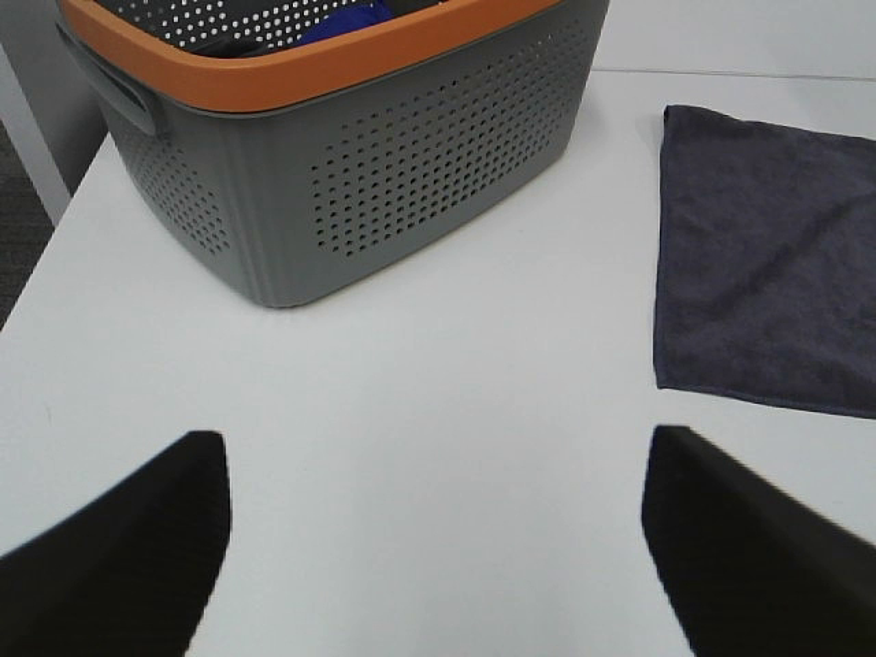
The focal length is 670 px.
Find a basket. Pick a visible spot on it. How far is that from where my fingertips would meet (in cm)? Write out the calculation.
Where the fingertips would meet: at (435, 476), depth ≈ 12.1 cm
Basket: at (303, 167), depth ≈ 37.9 cm
Ahead = object depth − fingertip depth = 37.9 − 12.1 = 25.8 cm
Right of the fingertips ≈ -7.4 cm
Down from the fingertips ≈ -10.5 cm
Total distance = √(ahead² + right² + down²) = √(25.8² + (-7.4)² + (-10.5)²) = 28.8 cm
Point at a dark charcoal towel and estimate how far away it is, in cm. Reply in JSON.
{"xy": [764, 320], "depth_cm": 48.2}
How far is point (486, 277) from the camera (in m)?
0.50
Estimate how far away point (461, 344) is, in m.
0.46
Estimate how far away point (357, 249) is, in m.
0.46
